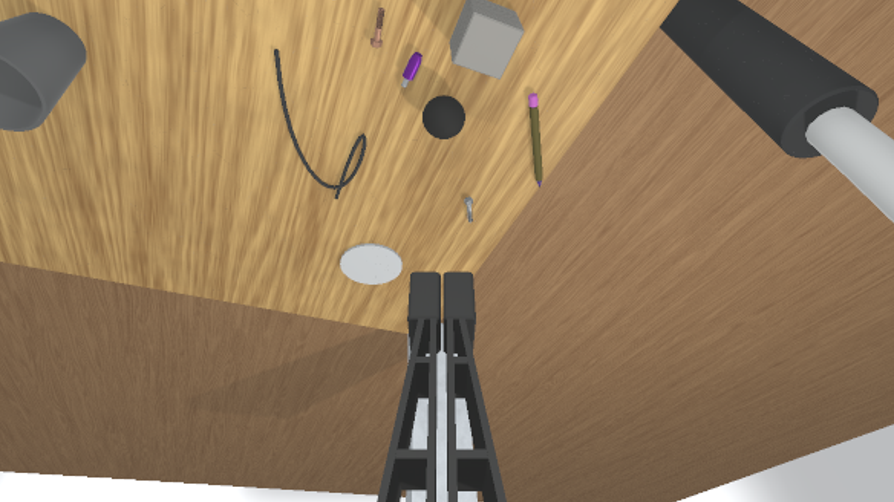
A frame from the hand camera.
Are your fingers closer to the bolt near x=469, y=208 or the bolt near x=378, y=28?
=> bolt near x=378, y=28
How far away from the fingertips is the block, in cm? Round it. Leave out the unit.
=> 28
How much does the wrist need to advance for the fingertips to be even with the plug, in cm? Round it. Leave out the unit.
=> 31
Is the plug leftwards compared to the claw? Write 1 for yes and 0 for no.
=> 1
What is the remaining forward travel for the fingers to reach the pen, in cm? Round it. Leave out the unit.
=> 32
